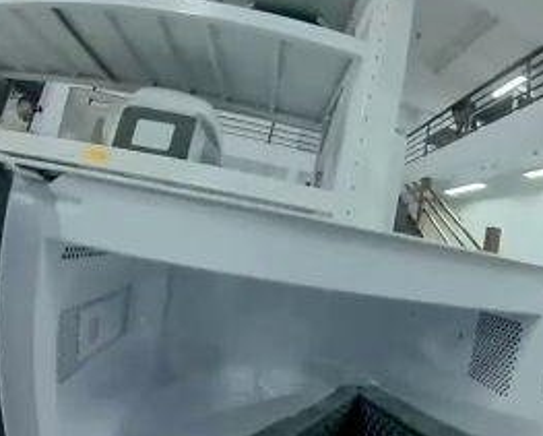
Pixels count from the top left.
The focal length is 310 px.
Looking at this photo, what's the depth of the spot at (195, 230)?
5.4 inches
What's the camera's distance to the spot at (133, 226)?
5.4 inches
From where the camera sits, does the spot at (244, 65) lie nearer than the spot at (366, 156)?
yep
